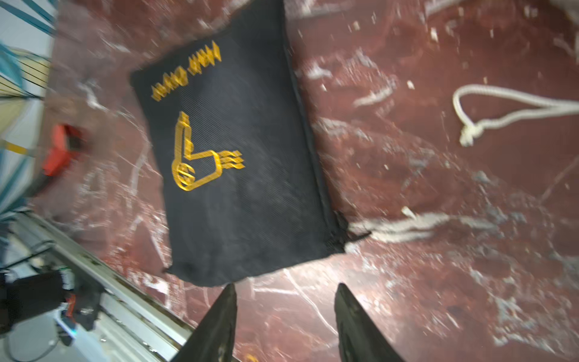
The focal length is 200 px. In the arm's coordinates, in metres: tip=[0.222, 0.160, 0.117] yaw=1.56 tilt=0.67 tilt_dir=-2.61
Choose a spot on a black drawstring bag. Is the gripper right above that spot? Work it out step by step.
Black drawstring bag: at (252, 219)
Going straight down, the gripper lands at: (322, 252)
Error right in the image: about -0.056 m
Error up in the image: about 0.025 m
Image right, in the arm's axes = (cos(yaw), sin(yaw)) = (cos(1.56), sin(1.56)) = (0.011, 1.000)
Image up, in the arm's axes = (-sin(yaw), cos(yaw)) = (-1.000, 0.011)
Move = error right * image right + error up * image up = -0.056 * (0.011, 1.000) + 0.025 * (-1.000, 0.011) = (-0.026, -0.056) m
New position = tip + move = (0.222, 0.160) + (-0.026, -0.056) = (0.196, 0.104) m
Distance to move = sqrt((-0.026)^2 + (-0.056)^2) = 0.062 m
Lined up (within 0.02 m)? 0.062 >= 0.02, so no
